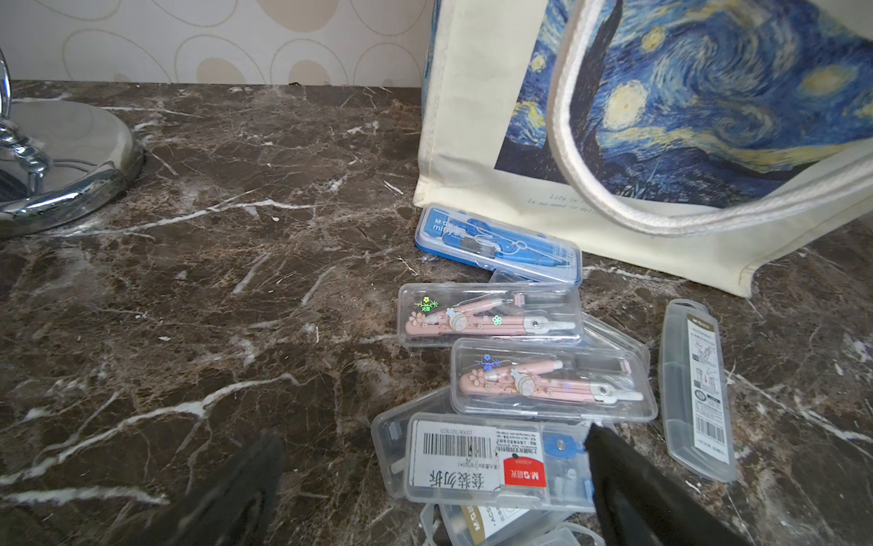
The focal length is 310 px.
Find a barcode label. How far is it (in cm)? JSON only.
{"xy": [438, 444], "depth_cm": 17.2}
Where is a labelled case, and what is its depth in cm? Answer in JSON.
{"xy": [444, 311], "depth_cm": 23.0}
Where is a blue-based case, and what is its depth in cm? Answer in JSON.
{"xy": [471, 240], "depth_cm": 28.3}
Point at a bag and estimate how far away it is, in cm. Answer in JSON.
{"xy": [719, 99], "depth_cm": 20.8}
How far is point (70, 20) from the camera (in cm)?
33.4
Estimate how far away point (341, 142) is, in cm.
35.3
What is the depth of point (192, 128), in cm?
33.0
